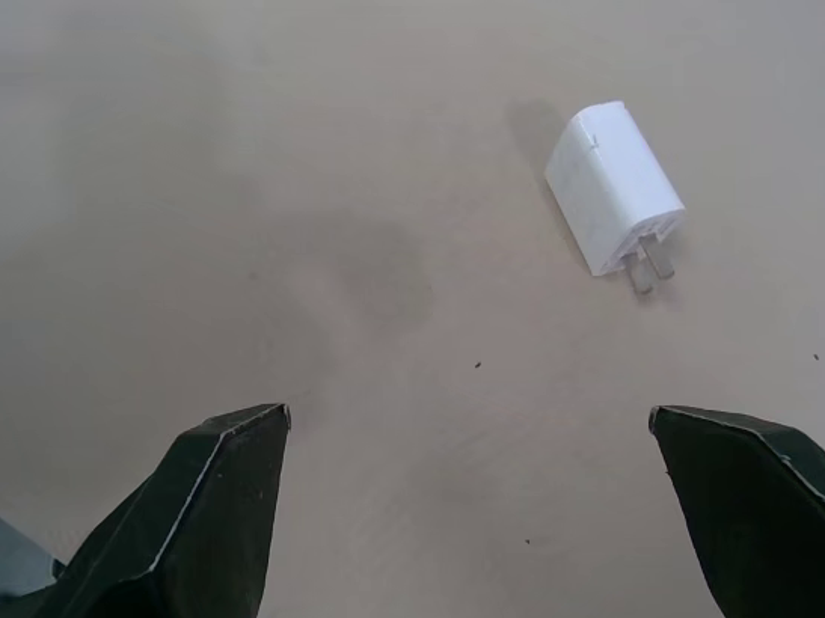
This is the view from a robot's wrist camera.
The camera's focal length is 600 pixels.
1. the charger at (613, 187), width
roughly 1.3 inches
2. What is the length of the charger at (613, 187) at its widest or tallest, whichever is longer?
roughly 2.3 inches
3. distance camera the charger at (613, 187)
roughly 6.8 inches
